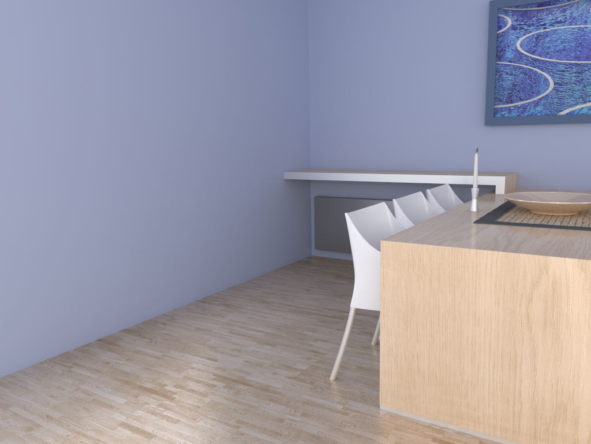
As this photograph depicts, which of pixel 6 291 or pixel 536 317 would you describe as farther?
pixel 6 291

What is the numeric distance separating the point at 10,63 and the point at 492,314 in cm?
241

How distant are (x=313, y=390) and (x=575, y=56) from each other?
2912 millimetres

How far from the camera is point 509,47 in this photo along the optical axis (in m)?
3.73

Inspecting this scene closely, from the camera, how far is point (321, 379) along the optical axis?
241cm

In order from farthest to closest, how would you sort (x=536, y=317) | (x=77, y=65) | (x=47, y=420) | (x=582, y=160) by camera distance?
(x=582, y=160) → (x=77, y=65) → (x=47, y=420) → (x=536, y=317)

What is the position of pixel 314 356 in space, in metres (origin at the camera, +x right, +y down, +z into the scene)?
(0.10, 0.70, 2.67)

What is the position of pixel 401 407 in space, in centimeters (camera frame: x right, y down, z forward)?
(43, 75, 209)

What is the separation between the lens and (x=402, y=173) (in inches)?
156

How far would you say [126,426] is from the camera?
204cm

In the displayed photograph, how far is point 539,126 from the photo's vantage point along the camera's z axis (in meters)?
3.77

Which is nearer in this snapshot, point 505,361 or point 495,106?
point 505,361

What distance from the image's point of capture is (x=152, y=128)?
320 centimetres

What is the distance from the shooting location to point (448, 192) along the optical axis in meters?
3.59

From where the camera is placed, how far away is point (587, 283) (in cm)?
166

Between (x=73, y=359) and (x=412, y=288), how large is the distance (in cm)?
183

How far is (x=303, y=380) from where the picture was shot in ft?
7.90

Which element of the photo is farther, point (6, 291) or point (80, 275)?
point (80, 275)

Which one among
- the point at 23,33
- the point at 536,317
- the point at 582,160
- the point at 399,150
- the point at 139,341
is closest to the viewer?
the point at 536,317

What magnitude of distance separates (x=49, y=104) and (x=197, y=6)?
134cm

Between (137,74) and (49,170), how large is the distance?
815mm

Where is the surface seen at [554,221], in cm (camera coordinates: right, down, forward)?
(120, 0, 237)

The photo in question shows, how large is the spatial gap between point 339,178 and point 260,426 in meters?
2.51
